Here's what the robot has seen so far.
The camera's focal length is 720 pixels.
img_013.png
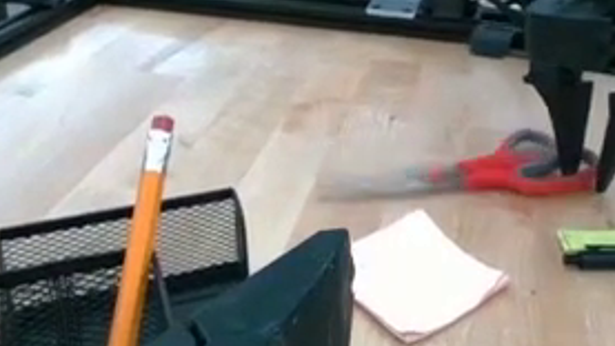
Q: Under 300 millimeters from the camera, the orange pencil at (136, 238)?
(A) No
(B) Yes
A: B
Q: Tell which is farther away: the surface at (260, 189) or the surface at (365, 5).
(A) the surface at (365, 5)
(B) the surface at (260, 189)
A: A
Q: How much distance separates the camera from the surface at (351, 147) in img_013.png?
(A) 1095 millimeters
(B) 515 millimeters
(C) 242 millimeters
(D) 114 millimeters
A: B
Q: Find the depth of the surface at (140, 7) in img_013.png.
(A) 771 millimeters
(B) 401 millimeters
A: A
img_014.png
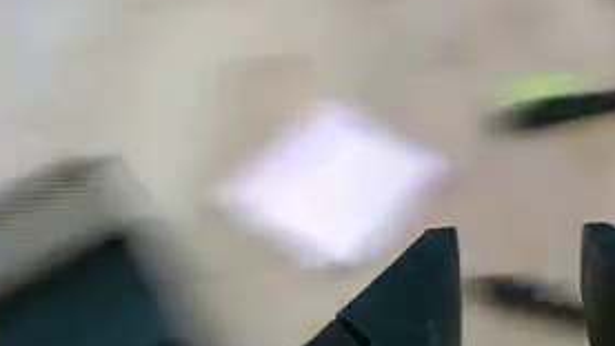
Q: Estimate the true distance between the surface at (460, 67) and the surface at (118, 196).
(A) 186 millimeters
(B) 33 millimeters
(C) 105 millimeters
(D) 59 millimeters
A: A
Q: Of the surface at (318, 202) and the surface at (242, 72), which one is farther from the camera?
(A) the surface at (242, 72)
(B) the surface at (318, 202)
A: A
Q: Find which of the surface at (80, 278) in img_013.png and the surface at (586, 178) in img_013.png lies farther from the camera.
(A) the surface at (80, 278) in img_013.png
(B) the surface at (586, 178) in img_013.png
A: B
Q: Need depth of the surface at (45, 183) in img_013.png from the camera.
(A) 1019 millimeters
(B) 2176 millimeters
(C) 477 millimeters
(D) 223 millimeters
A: C
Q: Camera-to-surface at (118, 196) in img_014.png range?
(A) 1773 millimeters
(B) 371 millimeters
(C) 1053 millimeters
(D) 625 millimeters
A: B
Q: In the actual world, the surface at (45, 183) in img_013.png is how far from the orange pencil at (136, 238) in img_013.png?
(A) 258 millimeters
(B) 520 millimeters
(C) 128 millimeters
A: A
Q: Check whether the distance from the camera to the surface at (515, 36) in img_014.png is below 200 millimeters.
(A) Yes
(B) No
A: B
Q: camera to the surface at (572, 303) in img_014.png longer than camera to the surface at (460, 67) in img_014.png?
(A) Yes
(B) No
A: B
